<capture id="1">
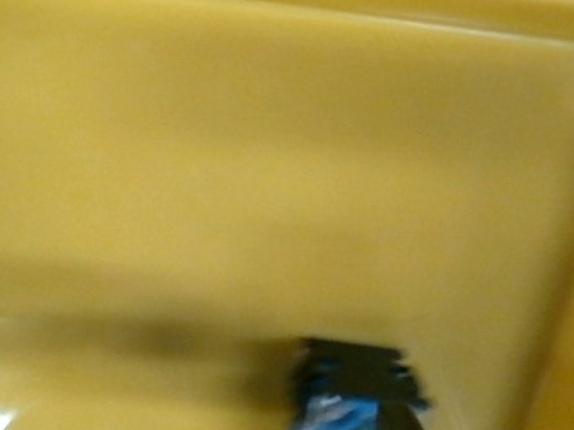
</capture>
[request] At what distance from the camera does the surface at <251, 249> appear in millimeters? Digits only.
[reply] 192
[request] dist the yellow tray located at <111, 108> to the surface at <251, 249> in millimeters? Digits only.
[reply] 57
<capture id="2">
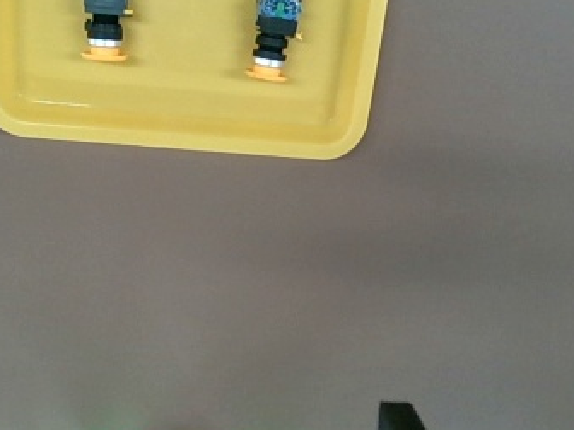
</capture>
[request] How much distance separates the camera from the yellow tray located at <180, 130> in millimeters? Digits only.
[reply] 573
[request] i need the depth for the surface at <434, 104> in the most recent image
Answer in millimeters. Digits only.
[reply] 614
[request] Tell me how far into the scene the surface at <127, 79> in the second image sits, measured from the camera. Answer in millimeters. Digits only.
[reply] 570
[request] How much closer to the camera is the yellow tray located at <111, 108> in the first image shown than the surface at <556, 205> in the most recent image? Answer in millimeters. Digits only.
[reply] 499
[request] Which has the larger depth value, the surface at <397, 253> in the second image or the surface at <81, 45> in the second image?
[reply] surface at <397, 253> in the second image
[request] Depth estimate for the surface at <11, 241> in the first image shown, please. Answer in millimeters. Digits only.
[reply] 182
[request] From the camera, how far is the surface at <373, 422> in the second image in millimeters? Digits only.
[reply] 746
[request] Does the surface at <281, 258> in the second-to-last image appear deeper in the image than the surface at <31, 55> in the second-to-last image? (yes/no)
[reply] Yes.
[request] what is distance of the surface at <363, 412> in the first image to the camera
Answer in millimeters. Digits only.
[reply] 187
